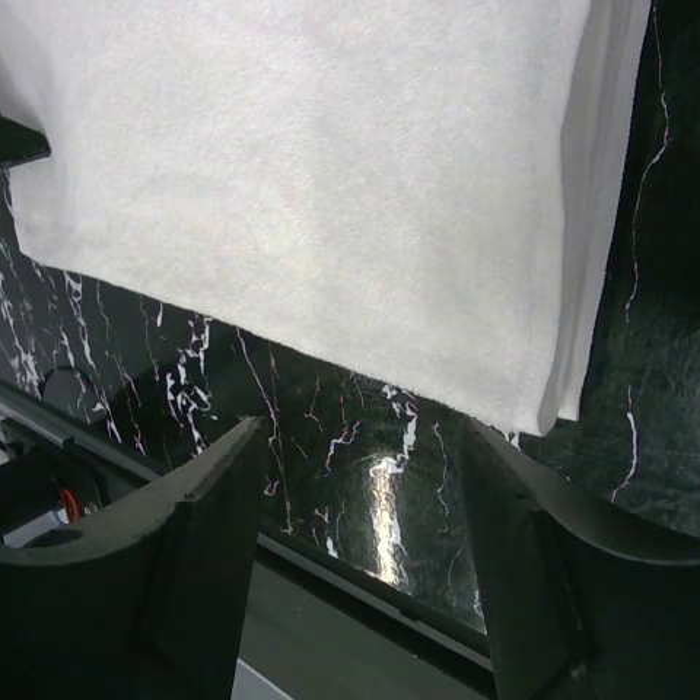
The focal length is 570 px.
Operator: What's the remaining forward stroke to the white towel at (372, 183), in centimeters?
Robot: 11.0 centimeters from the fingertips.
